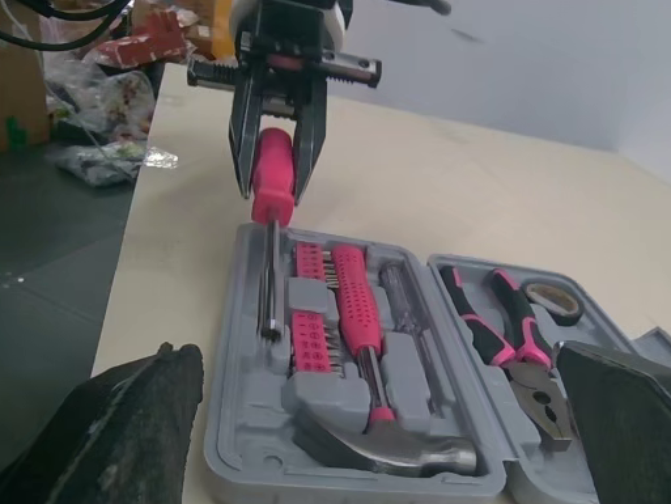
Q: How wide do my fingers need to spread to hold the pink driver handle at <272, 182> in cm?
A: 2.0 cm.
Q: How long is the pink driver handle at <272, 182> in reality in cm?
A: 4.8 cm.
